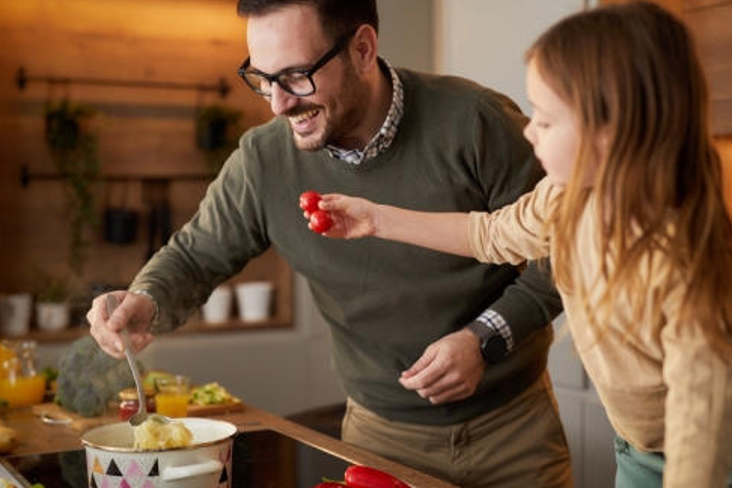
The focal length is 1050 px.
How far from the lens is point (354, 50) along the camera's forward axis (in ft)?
6.74

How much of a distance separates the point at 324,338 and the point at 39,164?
1.46 m

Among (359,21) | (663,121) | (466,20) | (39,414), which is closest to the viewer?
(663,121)

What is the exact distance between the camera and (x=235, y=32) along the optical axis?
494 cm

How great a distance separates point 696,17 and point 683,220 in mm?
2759

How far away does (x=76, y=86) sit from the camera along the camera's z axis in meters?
4.65

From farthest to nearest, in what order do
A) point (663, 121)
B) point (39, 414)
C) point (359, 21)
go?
point (39, 414) > point (359, 21) > point (663, 121)

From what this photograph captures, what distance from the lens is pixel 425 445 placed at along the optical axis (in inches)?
84.8

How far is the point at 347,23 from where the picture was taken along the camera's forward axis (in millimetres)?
2022

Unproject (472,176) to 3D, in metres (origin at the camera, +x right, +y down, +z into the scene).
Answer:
(0.21, -0.13, 2.12)

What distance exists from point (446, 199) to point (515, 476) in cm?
59

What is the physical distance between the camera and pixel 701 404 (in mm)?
1056

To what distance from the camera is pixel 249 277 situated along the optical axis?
198 inches

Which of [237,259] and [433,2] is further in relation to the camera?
[433,2]

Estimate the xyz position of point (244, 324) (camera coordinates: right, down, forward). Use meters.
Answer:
(-0.54, 0.36, 4.67)

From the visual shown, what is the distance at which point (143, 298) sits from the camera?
1.92 meters

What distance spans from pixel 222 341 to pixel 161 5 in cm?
154

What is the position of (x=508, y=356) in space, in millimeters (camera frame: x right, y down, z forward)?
(288, 227, 2112)

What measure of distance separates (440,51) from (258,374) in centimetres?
169

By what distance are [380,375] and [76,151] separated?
2.77m

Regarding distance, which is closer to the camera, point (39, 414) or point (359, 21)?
point (359, 21)

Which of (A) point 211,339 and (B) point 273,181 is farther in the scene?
(A) point 211,339

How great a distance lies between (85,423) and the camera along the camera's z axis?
235 cm
